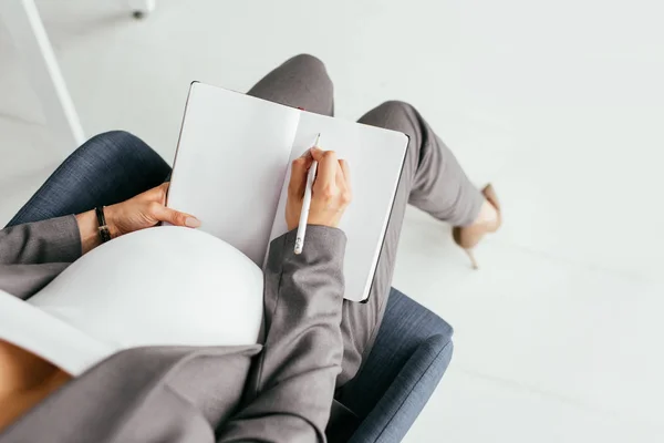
The nude high heel shoe measures seven centimetres across.
From the viewpoint of this photo, the nude high heel shoe is one hundred fifty centimetres away.
The Euclidean distance from the open notebook at column 260, row 175 to the nude high heel shoe at column 477, row 228 measures fifty-three centimetres.
The range from the camera to the open notebook is one hundred eleven centimetres.
The longest side of the open notebook is approximately twenty-nine centimetres.
The white pencil is at a depth of one hundred four centimetres.
